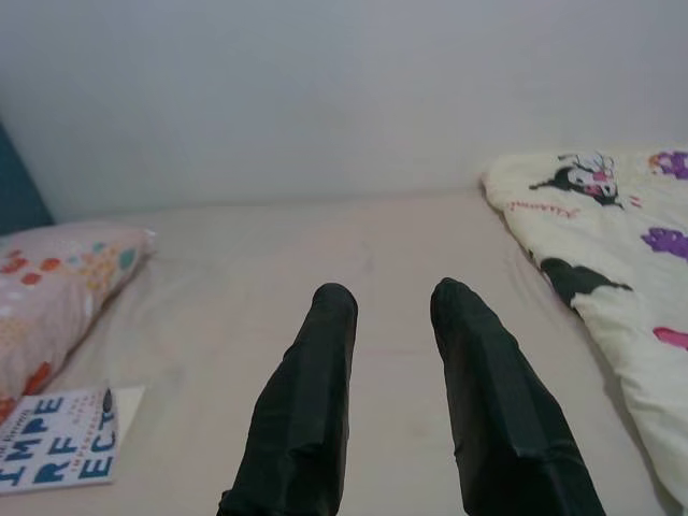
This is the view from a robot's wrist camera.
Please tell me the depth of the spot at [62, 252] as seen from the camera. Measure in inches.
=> The camera is 31.7 inches from the spot at [62, 252].
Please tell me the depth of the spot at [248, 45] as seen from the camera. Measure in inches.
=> The camera is 39.6 inches from the spot at [248, 45].
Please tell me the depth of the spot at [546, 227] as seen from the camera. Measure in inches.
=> The camera is 34.1 inches from the spot at [546, 227].
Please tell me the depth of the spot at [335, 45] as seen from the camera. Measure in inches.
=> The camera is 39.4 inches from the spot at [335, 45].
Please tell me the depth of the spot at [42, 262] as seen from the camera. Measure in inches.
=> The camera is 30.5 inches from the spot at [42, 262].
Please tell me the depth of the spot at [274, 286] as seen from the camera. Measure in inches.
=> The camera is 34.0 inches from the spot at [274, 286].
